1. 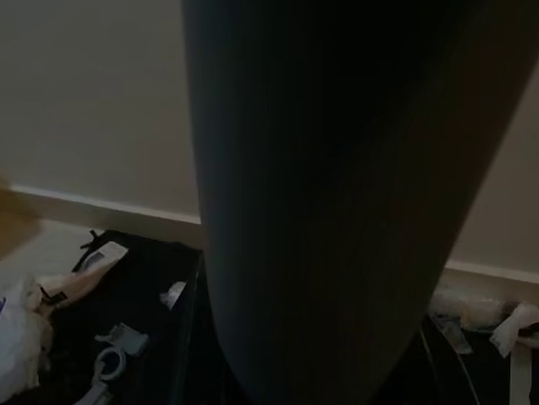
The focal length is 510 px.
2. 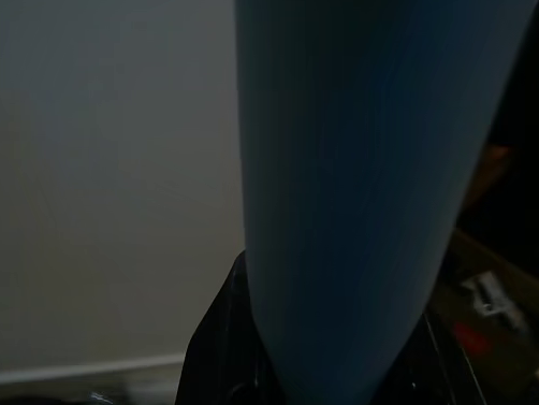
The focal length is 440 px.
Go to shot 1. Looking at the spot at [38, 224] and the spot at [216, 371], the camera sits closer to the spot at [216, 371].
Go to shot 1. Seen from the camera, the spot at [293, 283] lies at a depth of 0.060 metres.
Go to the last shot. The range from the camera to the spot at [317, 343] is 0.059 metres.
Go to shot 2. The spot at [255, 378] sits 0.064 metres from the camera.
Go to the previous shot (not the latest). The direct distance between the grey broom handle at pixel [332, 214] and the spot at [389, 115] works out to 0.012 metres.
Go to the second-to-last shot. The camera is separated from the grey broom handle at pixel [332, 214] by 0.054 metres.
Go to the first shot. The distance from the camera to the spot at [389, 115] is 0.047 metres.
